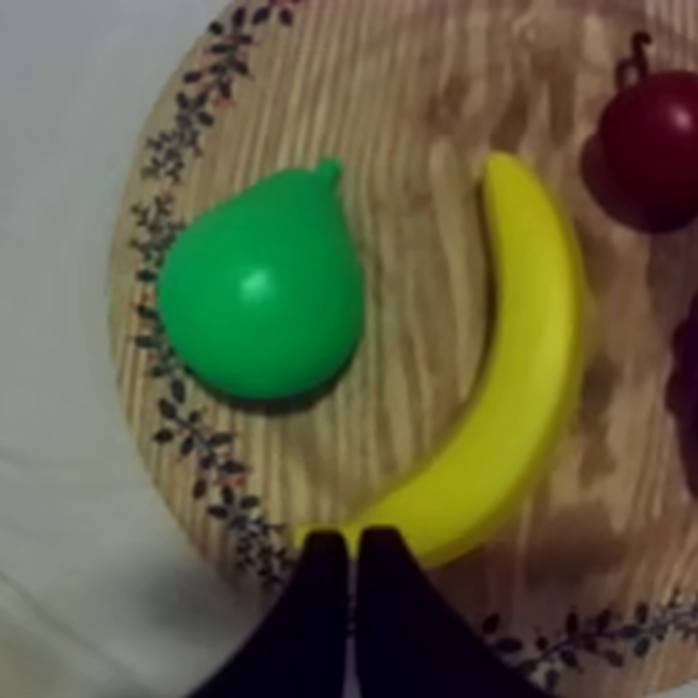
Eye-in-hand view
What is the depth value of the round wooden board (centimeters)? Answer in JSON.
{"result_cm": 30.3}
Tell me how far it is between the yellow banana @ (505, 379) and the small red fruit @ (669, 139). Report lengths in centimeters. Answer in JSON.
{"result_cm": 9.8}
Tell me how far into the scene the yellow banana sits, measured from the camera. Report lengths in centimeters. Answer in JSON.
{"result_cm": 26.0}
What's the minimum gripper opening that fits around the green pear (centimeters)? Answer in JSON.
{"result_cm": 6.8}
